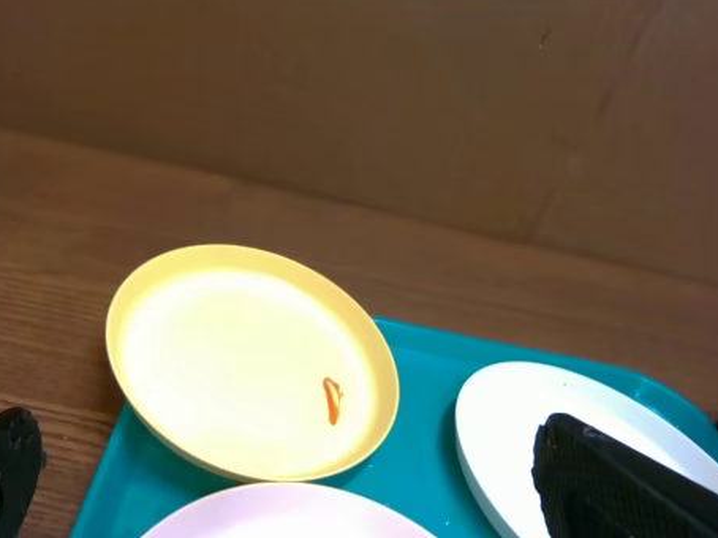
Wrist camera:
**Do I correct left or right to get aligned with the white plate at (x=516, y=393)?**
Right.

**left/right distance from the fingertips to the pale yellow-green round shallow plate at (x=252, y=363)
(in millimeters) No need to be exact.**
23 mm left.

**How far must the fingertips go to be at the tray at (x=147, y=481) in millimeters? No need to be exact.**
194 mm.

**Moving forward 460 mm along where it's aimed, does the hand stay short of the pale yellow-green round shallow plate at (x=252, y=363)? Write 1 for yes and 0 for no.**
0

**how much further does the gripper need to advance to be level with the white plate at (x=516, y=393)
(in millimeters) No need to be exact.**
213 mm.

